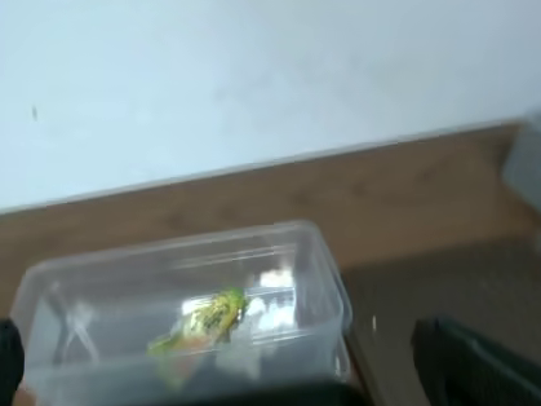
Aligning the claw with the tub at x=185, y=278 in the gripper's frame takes 3 cm to the left and 24 cm down.
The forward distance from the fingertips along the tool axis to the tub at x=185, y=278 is 33 cm.
